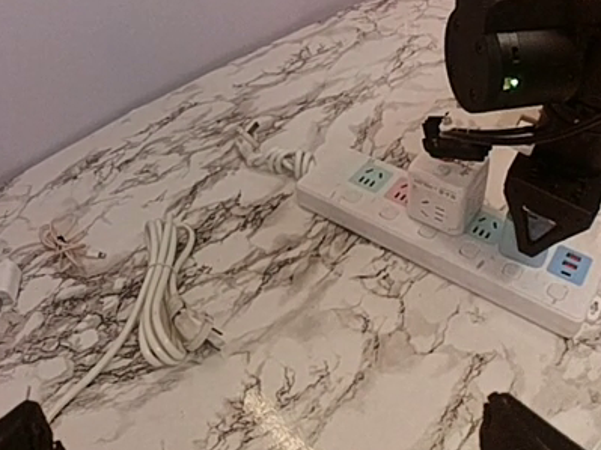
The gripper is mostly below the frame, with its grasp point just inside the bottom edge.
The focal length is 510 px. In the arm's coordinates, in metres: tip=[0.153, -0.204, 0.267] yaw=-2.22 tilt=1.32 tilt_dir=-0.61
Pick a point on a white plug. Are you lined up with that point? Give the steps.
White plug: at (448, 190)
Going straight down, the gripper lands: below the picture
Error right in the picture ~ 0.119 m
Error up in the picture ~ 0.252 m
Picture right, in the arm's axes = (cos(yaw), sin(yaw)) = (cos(-2.22), sin(-2.22)) = (-0.605, -0.797)
Picture up, in the arm's axes = (-sin(yaw), cos(yaw)) = (0.797, -0.605)
Move = error right * picture right + error up * picture up = 0.119 * (-0.605, -0.797) + 0.252 * (0.797, -0.605) = (0.129, -0.247) m
Goal = tip + move = (0.153, -0.204) + (0.129, -0.247) = (0.282, -0.451) m
Length of the move = sqrt(0.129**2 + (-0.247)**2) = 0.279 m
Lined up (within 0.02 m)? 0.279 >= 0.02, so no
